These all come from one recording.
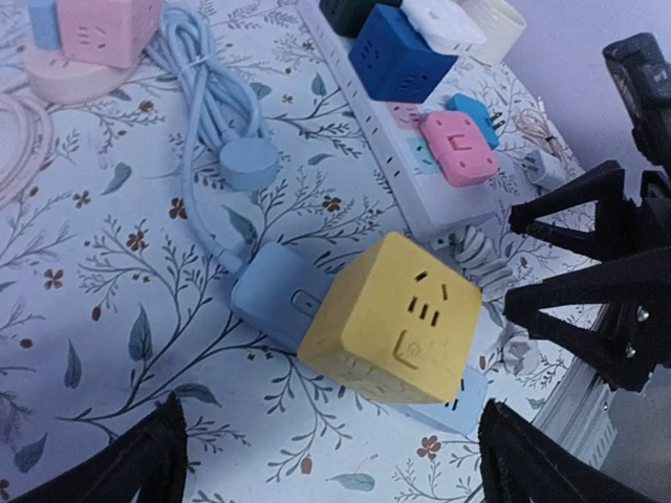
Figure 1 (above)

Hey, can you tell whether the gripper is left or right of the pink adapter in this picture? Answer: Right
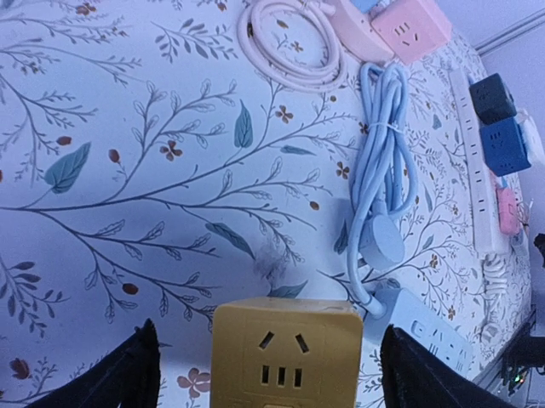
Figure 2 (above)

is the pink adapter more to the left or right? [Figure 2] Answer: Right
